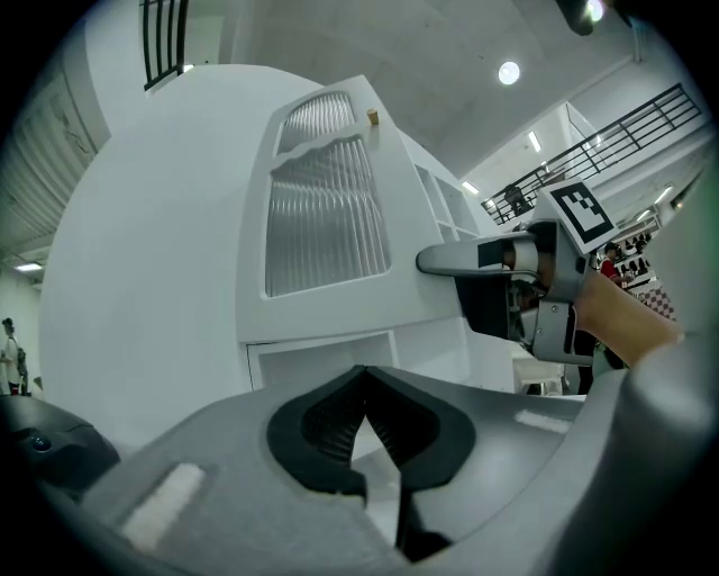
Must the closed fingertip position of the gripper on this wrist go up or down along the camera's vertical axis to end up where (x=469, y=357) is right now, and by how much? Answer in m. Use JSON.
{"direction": "down", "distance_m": 0.360}

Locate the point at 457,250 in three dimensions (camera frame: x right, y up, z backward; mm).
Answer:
(81, 29, -130)

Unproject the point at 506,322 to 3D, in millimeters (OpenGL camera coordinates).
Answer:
(152, -39, -144)

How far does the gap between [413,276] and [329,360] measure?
14.33 inches

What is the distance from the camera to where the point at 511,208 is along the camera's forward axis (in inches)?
117.43

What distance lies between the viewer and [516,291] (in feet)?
0.460

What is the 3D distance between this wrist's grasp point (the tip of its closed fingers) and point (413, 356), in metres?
0.631

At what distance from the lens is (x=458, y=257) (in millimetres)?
129

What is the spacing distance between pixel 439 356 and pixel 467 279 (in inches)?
27.98

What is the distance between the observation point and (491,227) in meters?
1.639

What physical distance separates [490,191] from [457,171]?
3.844ft

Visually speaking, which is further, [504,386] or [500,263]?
[504,386]

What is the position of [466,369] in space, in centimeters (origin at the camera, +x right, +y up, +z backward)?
(58.5, -47.1, -79.5)

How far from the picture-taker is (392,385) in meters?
0.076

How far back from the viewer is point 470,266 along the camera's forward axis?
12.3 cm

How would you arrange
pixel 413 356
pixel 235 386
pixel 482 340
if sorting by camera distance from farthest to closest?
pixel 482 340
pixel 413 356
pixel 235 386

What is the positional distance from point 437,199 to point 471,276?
0.681 meters

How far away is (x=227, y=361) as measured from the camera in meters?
0.248

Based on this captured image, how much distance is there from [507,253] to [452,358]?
32.90 inches

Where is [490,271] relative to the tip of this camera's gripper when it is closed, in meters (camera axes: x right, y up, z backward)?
(0.094, 0.064, -0.005)

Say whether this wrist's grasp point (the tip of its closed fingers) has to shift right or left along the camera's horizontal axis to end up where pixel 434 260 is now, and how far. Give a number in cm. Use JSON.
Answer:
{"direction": "right", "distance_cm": 5.7}

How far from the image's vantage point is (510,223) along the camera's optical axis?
9.679 feet

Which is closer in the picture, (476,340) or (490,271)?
(490,271)

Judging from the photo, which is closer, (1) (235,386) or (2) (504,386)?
(1) (235,386)

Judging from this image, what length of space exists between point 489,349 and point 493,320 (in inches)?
34.47

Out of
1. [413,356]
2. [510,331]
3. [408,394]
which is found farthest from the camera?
[413,356]

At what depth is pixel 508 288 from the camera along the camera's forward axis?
142mm
